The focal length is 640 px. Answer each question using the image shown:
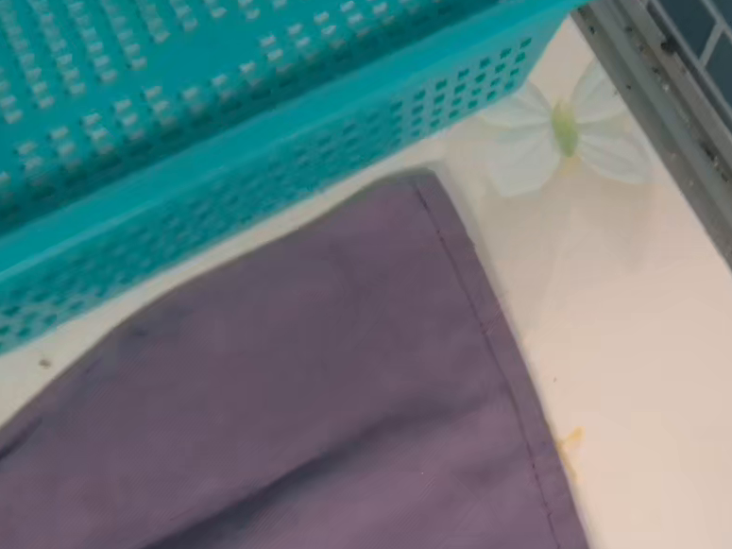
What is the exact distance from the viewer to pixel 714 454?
263 millimetres

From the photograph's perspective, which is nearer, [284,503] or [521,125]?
[284,503]

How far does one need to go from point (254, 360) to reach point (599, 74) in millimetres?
226

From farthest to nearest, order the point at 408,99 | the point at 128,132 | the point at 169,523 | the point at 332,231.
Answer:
the point at 128,132 > the point at 332,231 > the point at 169,523 > the point at 408,99

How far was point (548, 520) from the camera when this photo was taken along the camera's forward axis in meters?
0.266

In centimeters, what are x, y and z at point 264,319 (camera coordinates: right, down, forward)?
(-4.2, 2.0, 31.5)

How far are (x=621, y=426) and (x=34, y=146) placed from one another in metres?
0.309

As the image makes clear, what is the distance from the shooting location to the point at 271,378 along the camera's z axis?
305mm

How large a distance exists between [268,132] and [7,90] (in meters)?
0.212

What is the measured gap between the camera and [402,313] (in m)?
0.306

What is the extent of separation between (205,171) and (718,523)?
0.804ft

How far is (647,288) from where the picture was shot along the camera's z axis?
11.51 inches

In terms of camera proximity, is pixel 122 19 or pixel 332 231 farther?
pixel 122 19

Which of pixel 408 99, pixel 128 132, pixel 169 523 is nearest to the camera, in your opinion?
pixel 408 99

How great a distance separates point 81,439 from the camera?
1.015 feet

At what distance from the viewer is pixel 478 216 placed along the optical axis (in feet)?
1.040

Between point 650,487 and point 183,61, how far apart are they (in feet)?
1.001

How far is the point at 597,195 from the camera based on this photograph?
311mm

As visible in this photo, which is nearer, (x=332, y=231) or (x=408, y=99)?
(x=408, y=99)

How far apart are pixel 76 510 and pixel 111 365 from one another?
0.057 metres

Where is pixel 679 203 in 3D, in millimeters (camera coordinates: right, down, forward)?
(163, -34, 303)

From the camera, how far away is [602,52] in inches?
14.35

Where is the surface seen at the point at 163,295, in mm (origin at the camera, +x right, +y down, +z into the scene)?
(-88, 9, 326)
